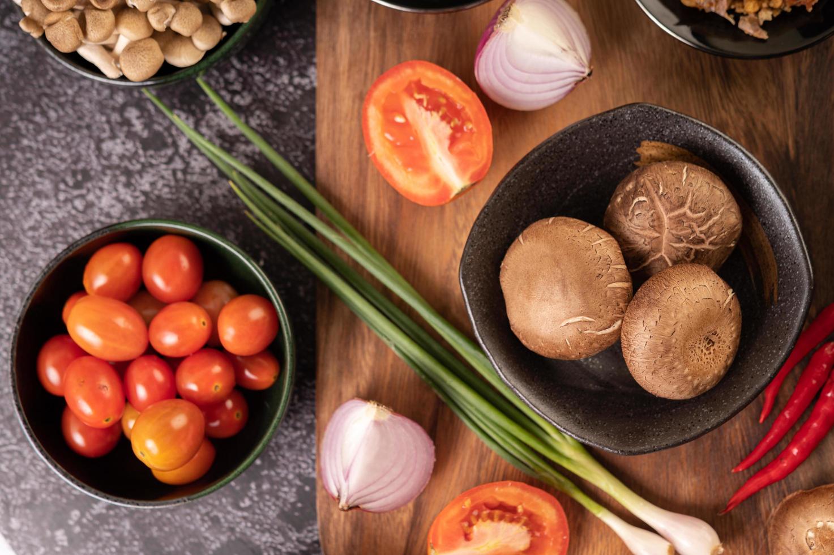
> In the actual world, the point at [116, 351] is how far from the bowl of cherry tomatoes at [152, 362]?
around 0.017 m
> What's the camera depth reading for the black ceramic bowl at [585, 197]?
around 0.495 m
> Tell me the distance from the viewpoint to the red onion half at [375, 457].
around 0.493 m
